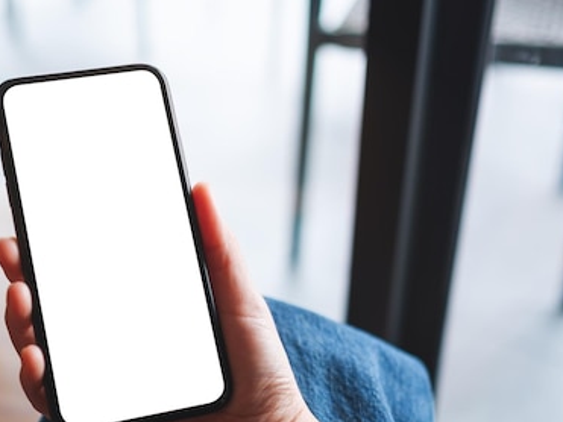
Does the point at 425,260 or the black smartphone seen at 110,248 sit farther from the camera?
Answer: point at 425,260
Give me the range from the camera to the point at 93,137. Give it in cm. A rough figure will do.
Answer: 62
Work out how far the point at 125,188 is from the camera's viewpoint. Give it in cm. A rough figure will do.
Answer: 61
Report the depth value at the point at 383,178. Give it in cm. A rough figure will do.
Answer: 98
